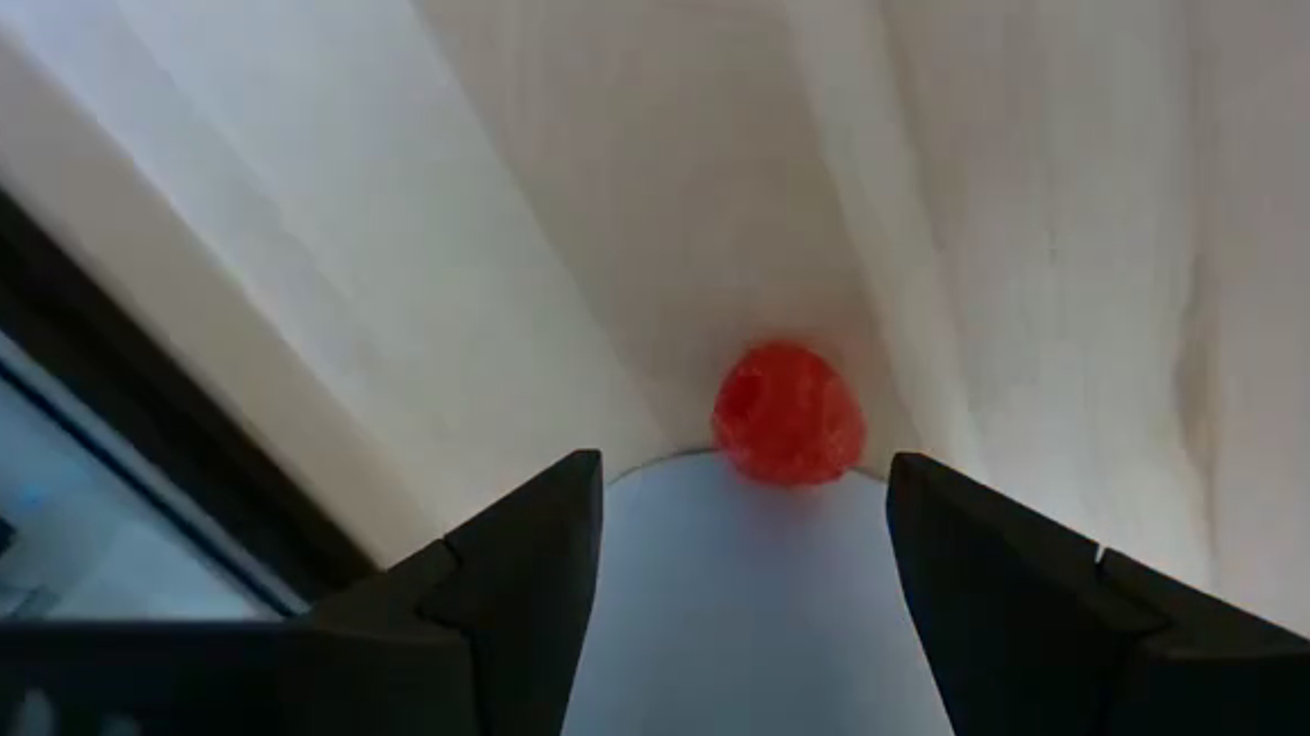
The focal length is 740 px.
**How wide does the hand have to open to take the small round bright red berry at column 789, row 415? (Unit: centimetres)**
2.6 centimetres.

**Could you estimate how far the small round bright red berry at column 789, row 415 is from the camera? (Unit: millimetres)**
121 millimetres.

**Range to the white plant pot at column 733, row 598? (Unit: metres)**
0.122 metres.

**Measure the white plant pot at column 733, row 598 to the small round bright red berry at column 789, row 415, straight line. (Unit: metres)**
0.032 metres.

